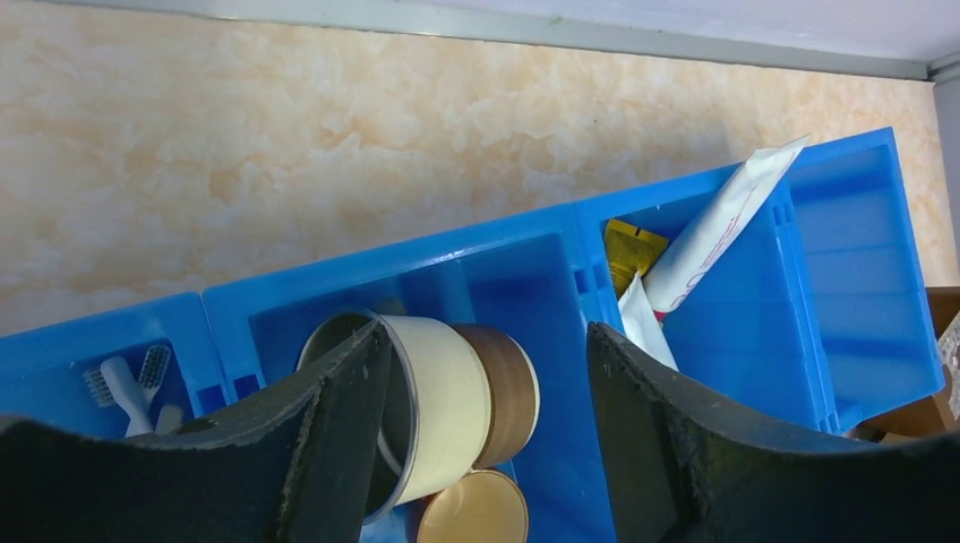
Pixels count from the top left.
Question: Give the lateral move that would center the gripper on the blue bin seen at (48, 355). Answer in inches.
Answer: Left by 4.9 inches

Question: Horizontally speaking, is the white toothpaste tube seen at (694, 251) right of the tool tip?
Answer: Yep

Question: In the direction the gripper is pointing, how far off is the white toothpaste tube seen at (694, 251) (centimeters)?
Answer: 11.9 centimeters

